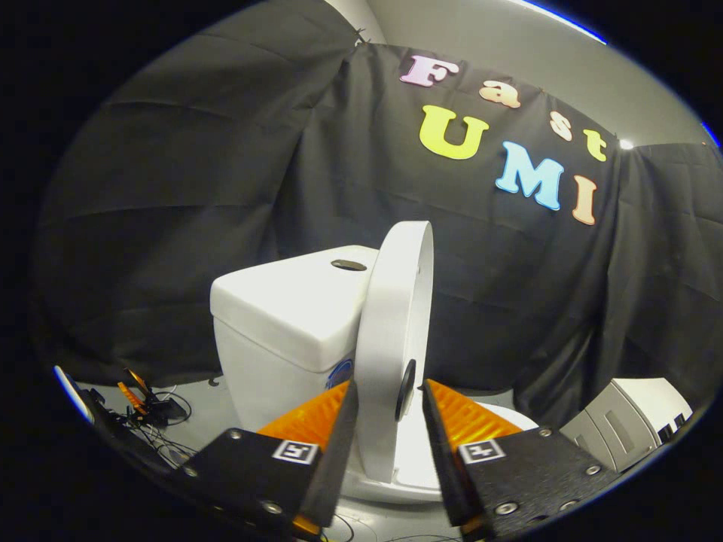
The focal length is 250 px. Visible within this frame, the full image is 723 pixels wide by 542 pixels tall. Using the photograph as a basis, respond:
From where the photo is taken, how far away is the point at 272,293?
6.72 inches

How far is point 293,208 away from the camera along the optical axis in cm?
97.1

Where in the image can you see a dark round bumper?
(405, 387)

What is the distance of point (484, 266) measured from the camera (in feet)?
3.008

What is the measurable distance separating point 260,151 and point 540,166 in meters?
1.229

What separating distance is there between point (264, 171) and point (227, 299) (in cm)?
88.9

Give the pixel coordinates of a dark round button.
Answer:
(349, 265)

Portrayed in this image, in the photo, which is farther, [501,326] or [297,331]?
[501,326]

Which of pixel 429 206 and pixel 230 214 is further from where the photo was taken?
pixel 429 206

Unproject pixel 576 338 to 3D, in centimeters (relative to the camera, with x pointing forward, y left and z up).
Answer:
(80.9, -102.3, -36.9)

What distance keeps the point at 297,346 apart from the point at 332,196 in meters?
0.920

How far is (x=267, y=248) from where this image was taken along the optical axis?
38.82 inches

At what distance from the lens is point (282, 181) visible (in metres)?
0.943

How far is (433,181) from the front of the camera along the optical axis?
3.036 feet

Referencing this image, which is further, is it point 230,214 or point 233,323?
point 230,214

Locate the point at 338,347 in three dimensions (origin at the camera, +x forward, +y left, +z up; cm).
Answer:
(15.1, 1.6, -5.6)

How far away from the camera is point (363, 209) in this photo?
3.177 feet

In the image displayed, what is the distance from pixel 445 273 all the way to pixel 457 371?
0.535m

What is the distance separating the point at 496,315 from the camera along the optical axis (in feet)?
3.047
